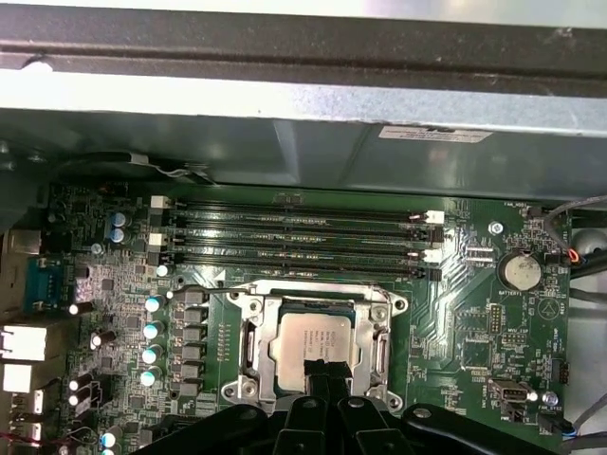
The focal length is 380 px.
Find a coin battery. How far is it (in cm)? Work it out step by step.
Pixel: (520, 273)
Opposite edges: (498, 273), (542, 273)
Span in pixels = 542 - 498 = 44 px
True span ≈ 2.3 cm
Depth = focal length * true span / span in pixels = 380 * 2.3 / 44 = 19.9 cm
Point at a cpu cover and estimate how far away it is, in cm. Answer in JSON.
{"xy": [248, 341], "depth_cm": 21.0}
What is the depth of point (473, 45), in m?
0.065
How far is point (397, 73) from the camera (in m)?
0.067
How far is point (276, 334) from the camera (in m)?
0.206
